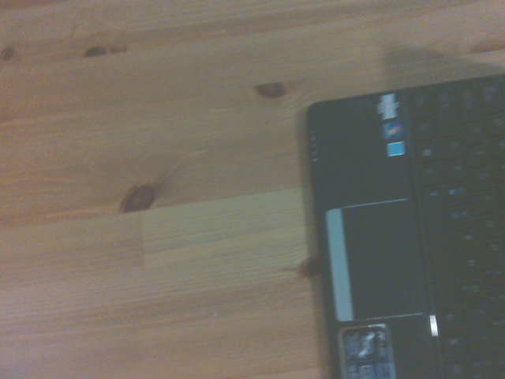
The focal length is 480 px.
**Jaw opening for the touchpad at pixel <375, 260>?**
About 6.6 cm, judging by the image.

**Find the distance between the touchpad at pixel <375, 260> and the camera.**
That's 36.1 cm.

